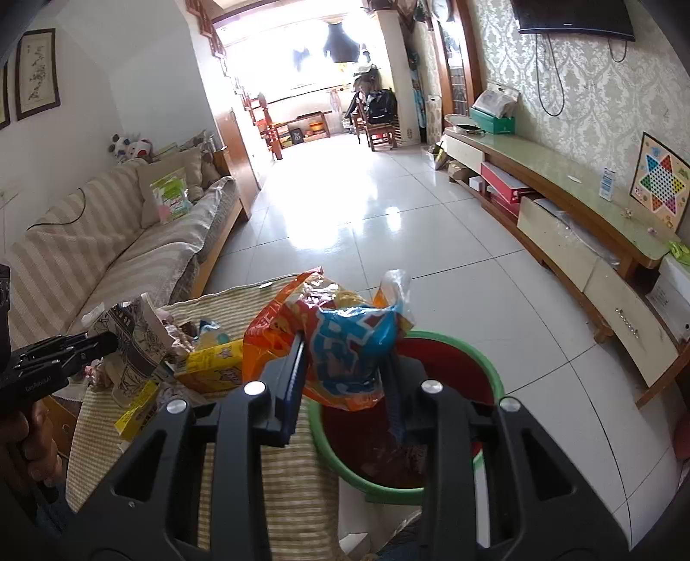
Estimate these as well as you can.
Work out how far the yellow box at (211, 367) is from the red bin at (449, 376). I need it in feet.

1.1

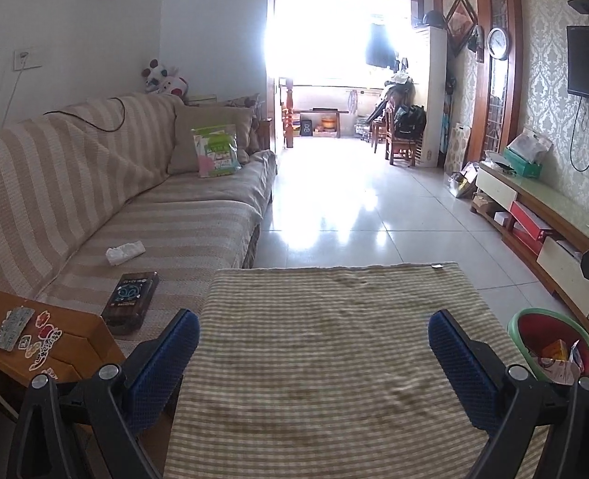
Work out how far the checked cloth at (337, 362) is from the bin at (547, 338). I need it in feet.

1.7

